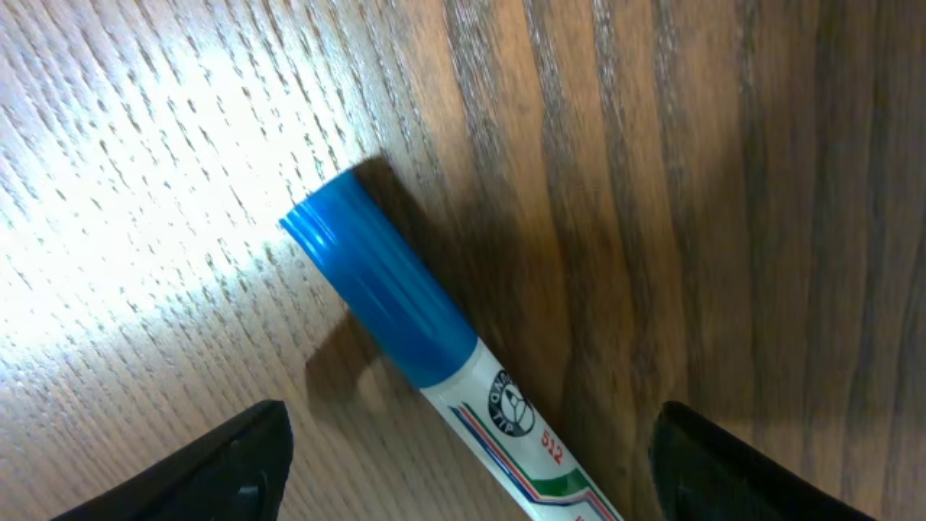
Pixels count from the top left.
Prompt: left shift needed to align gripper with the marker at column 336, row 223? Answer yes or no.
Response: yes

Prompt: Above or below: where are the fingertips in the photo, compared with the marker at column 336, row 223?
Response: below

